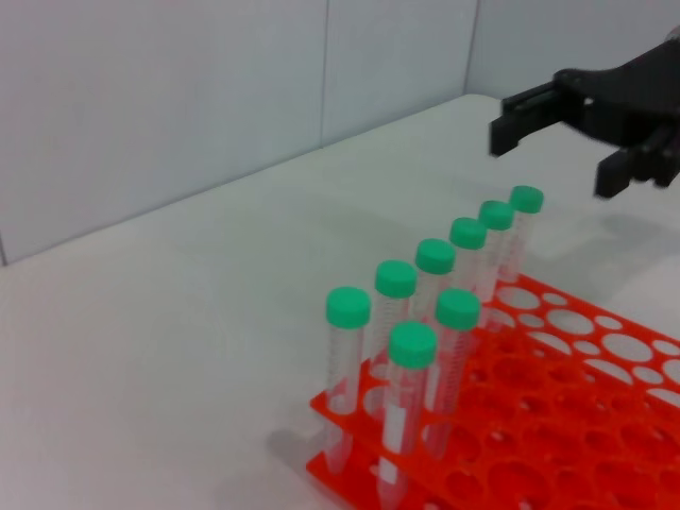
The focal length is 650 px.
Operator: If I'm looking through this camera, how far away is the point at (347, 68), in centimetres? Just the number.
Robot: 78
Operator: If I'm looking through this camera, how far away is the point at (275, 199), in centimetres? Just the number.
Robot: 66
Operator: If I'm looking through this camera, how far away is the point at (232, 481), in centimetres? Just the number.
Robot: 35
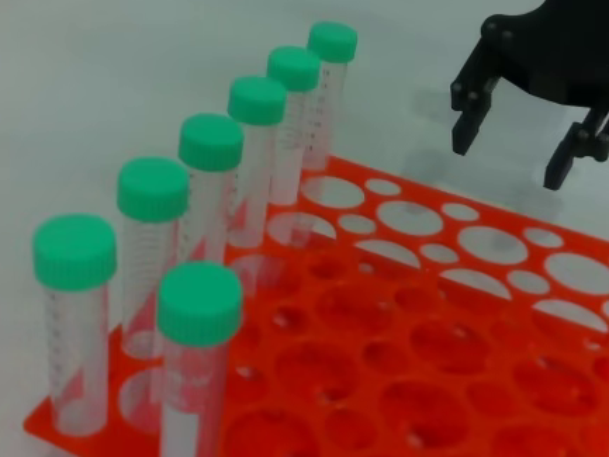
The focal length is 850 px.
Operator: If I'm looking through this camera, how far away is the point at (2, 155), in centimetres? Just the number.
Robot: 47
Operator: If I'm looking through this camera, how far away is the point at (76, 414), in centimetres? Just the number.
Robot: 25
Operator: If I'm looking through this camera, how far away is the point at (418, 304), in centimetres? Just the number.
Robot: 33
